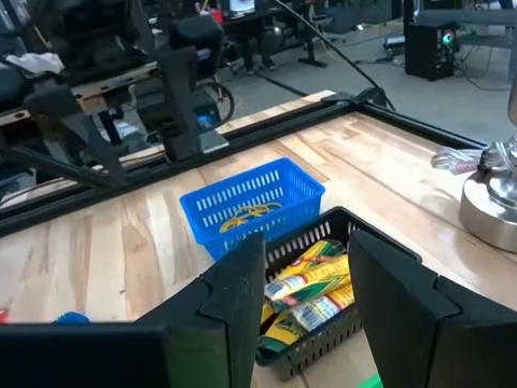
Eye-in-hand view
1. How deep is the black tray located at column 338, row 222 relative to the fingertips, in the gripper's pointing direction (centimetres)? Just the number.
23.6
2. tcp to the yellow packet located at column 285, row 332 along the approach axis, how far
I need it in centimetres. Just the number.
13.6
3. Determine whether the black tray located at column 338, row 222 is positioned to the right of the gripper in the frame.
Yes.
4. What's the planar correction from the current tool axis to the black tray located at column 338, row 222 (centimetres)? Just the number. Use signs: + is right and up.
5.0, -10.2
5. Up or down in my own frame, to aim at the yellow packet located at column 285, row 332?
down
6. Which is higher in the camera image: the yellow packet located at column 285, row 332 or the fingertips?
The fingertips.
